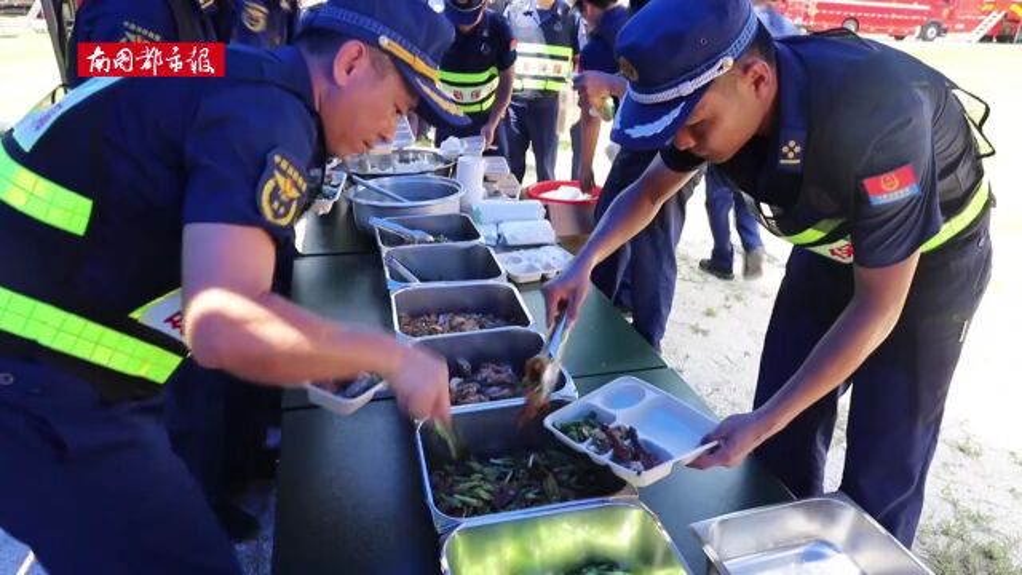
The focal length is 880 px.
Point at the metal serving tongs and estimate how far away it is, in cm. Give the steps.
Position in the image: (545, 371)
Edges: (524, 425), (566, 310)
Apparent size = sqrt((566 - 524)^2 + (425 - 310)^2) = 122 px
Real size: about 20.8 cm
Distance from the camera = focal length * real size / apparent size = 880 * 20.8 / 122 = 150.0 cm
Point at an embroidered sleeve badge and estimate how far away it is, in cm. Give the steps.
Position in the image: (280, 189)
Edges: (278, 224), (281, 150)
Apparent size = sqrt((281 - 278)^2 + (224 - 150)^2) = 74 px
Real size: about 8.7 cm
Distance from the camera = focal length * real size / apparent size = 880 * 8.7 / 74 = 103.5 cm
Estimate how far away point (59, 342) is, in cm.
118.3
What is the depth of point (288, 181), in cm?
105.3
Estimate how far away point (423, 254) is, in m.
2.086
